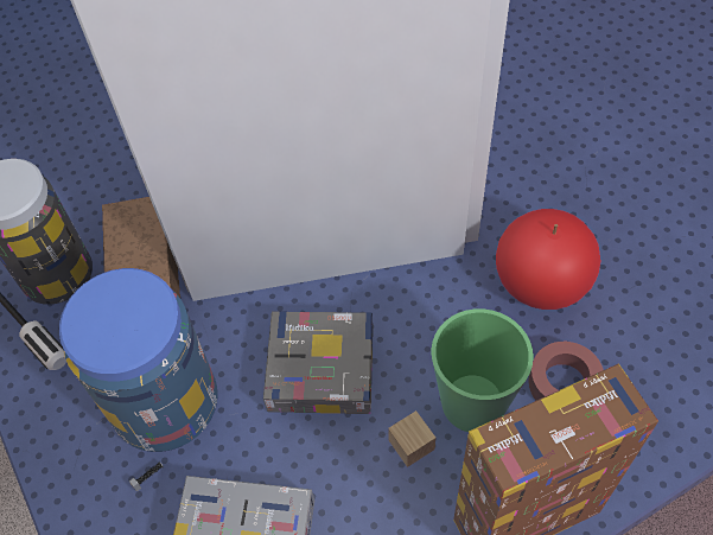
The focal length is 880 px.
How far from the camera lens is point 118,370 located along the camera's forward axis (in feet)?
1.790

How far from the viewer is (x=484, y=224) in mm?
756

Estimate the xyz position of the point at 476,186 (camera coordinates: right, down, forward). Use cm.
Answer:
(9.2, -6.2, 67.8)

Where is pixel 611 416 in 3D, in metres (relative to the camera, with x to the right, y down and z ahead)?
(0.137, 0.080, 0.483)

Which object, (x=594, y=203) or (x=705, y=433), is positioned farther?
(x=594, y=203)

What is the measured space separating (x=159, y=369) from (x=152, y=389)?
17 mm

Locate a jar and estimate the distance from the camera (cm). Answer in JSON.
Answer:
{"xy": [139, 358], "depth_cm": 54.8}

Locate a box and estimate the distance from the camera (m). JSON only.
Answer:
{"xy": [319, 363], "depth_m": 0.664}

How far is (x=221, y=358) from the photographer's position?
699mm

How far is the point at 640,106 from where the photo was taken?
0.817 metres

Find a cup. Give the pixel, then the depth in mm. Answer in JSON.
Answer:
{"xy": [479, 365], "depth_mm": 667}

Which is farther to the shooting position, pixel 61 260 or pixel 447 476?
pixel 61 260

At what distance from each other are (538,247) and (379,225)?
0.396ft

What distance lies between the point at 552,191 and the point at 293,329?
0.262m

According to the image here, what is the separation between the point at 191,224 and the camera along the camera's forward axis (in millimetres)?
639

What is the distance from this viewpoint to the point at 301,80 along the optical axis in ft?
1.755

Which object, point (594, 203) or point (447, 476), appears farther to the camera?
point (594, 203)

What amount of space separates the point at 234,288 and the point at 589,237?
28.3cm

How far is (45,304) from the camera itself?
0.732 metres

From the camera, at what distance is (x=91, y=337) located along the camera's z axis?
1.829 feet
